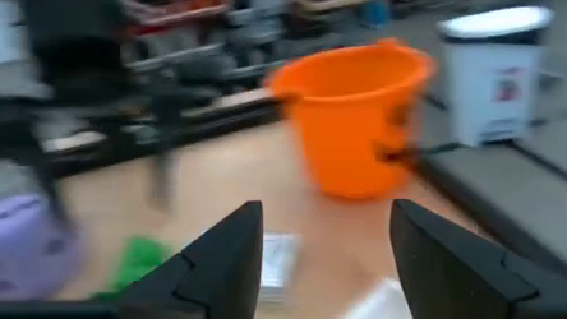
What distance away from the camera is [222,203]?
500mm

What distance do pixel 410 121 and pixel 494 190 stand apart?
5.186 feet

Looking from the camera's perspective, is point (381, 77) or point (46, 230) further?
point (381, 77)

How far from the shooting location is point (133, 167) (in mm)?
630

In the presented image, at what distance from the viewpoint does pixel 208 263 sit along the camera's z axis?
70 mm

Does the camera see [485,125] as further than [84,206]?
Yes

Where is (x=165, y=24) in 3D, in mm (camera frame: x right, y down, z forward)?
(-613, -700, 2117)

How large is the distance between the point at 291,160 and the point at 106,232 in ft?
0.81

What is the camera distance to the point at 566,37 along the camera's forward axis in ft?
10.62

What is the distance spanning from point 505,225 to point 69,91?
1.170 feet

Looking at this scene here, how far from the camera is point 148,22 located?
210.3 cm

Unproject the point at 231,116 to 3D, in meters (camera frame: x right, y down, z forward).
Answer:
(-0.087, -0.072, 0.693)

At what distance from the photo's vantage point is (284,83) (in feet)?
1.49

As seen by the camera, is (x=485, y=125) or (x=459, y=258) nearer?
(x=459, y=258)

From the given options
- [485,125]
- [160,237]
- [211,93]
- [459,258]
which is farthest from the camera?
[485,125]

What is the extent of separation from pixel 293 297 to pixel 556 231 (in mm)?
1526

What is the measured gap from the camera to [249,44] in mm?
2187

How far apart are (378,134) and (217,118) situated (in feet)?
1.21

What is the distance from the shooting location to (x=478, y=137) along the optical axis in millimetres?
2068

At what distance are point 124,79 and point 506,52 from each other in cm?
194.7

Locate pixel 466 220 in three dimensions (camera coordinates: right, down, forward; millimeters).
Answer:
(175, 58, 394)

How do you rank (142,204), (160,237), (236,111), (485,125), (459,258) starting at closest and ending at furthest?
1. (459,258)
2. (160,237)
3. (142,204)
4. (236,111)
5. (485,125)

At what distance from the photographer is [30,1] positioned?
0.738 ft
